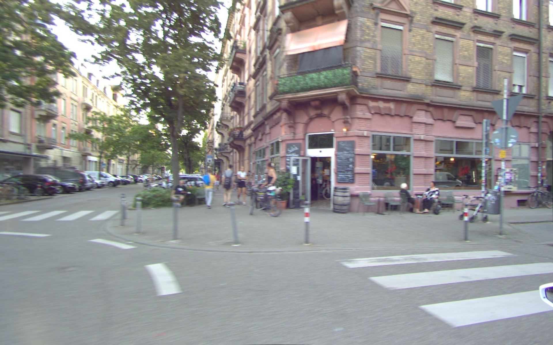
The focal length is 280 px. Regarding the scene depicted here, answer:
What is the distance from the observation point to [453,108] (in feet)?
41.8

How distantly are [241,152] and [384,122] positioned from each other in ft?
49.9

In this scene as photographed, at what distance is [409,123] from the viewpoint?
11916 millimetres

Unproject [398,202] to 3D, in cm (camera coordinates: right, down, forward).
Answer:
(478, 107, 1130)

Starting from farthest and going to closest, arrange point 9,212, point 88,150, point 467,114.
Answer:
1. point 88,150
2. point 467,114
3. point 9,212

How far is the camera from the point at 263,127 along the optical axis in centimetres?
1682

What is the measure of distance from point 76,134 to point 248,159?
23.5m

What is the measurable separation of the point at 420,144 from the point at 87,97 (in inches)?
1854

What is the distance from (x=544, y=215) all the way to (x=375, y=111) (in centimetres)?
705

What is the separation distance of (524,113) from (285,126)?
477 inches

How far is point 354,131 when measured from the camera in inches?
434

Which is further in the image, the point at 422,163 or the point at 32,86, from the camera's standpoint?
the point at 32,86

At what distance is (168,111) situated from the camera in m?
14.6

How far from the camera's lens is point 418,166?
1197 centimetres

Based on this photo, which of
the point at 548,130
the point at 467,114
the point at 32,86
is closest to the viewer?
the point at 467,114

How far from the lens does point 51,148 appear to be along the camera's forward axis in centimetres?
3293

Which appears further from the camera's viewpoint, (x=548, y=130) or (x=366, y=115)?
(x=548, y=130)

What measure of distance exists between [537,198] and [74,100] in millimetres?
49848

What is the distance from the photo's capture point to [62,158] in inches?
1378

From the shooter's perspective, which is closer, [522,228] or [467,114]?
[522,228]

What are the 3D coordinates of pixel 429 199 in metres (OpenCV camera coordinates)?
(5.93, 0.96, 11.18)

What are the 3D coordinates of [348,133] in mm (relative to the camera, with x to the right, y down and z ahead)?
(2753, -1568, 11171)

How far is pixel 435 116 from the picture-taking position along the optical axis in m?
12.5
